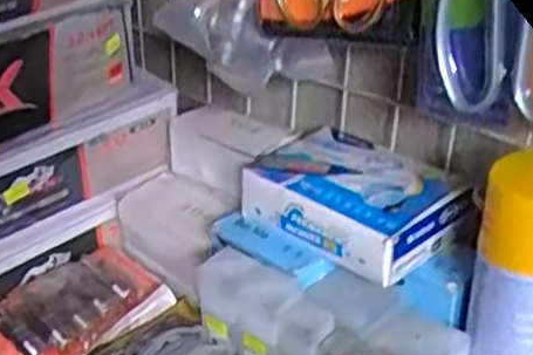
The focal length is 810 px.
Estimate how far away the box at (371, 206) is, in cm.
60.3
